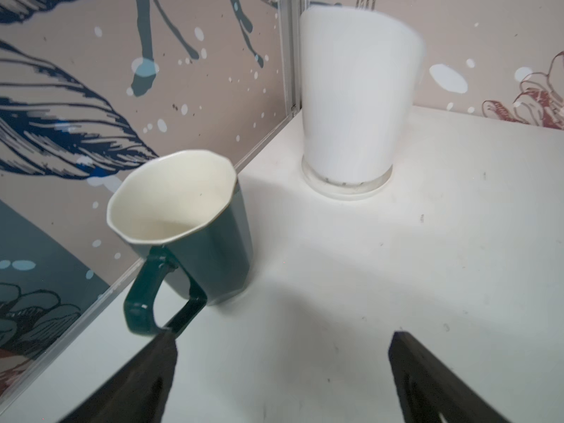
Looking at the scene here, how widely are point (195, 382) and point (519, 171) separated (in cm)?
42.2

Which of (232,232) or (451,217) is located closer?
(232,232)

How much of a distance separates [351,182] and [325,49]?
0.423ft

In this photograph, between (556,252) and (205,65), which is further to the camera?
(205,65)

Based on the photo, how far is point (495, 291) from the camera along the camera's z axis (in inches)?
8.13

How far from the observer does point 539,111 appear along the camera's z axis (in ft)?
1.11

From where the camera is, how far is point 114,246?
0.28 meters

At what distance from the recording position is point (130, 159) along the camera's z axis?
26.9 cm

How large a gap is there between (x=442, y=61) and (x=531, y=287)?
0.32m

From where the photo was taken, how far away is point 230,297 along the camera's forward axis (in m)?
0.22

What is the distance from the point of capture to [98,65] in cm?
22.0

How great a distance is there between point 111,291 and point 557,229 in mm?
495

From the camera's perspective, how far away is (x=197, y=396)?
0.581 feet

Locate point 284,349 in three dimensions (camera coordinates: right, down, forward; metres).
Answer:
(0.002, 0.104, 0.192)

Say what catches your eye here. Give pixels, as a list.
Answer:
- dark green mug (184, 226)

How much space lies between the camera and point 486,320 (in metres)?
0.19

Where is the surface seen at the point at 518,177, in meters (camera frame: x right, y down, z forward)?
(0.295, -0.040, 0.290)

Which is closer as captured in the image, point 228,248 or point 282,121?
point 228,248
